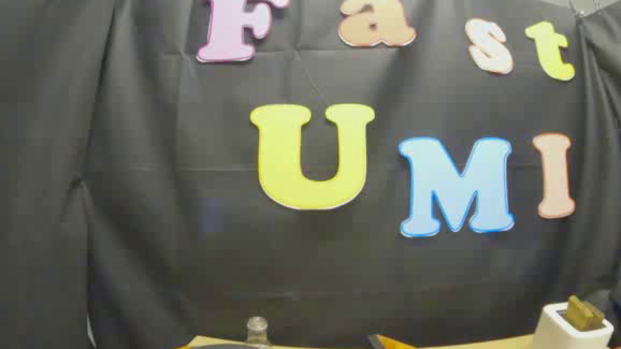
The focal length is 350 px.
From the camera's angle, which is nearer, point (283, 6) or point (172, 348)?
point (172, 348)

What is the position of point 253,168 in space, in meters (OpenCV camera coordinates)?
(-0.168, -0.022, 0.996)

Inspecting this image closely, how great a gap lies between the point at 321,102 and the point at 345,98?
75 millimetres

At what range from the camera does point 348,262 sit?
3.165 ft

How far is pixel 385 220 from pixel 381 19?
761mm

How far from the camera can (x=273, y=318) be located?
93.6 centimetres

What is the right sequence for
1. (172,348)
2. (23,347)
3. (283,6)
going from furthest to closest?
(283,6) → (172,348) → (23,347)

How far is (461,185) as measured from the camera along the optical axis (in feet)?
3.257

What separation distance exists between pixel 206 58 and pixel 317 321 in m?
1.012

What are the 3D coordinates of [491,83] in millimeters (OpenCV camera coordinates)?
(629, -357, 1032)

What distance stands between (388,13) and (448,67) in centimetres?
29.9

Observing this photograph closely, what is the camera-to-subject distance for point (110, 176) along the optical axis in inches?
38.03

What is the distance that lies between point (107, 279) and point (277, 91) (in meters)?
0.878

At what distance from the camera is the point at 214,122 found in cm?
101.4

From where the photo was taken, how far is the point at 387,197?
3.250 ft

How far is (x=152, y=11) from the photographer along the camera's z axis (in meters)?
1.030

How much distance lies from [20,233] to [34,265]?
4.43 inches

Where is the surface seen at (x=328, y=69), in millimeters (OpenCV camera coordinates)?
(59, -376, 1035)

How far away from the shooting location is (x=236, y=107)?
1022 mm

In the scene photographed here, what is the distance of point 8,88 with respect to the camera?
63.5cm

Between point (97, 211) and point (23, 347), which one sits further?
point (97, 211)

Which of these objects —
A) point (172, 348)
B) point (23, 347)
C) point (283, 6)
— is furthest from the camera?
point (283, 6)
